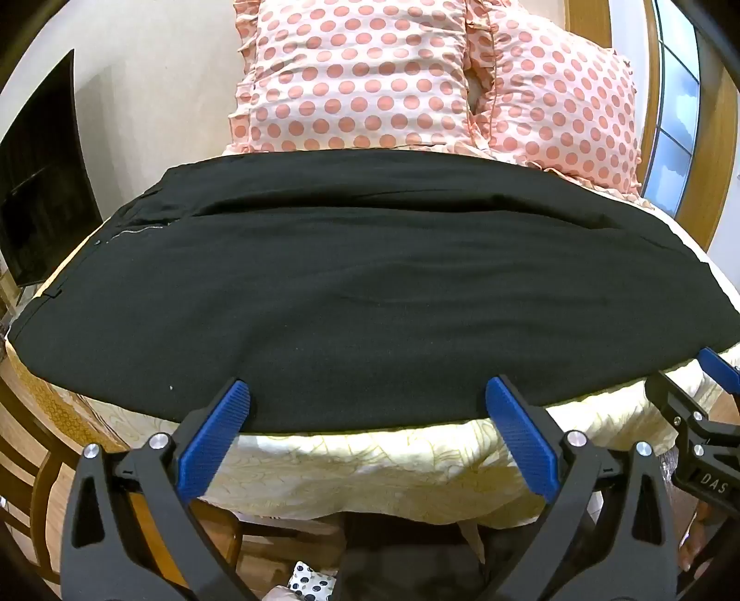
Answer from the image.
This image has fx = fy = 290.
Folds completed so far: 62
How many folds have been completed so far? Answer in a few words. 62 folds
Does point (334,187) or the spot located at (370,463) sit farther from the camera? point (334,187)
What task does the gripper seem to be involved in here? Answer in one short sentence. It seems to be spreading out or folding a large piece of black fabric.
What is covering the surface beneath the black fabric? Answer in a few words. A pale yellow patterned cloth
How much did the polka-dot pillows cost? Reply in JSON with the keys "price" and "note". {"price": null, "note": "The photo can't show what the pillows cost."}
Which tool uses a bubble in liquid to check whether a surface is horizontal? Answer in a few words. A spirit level
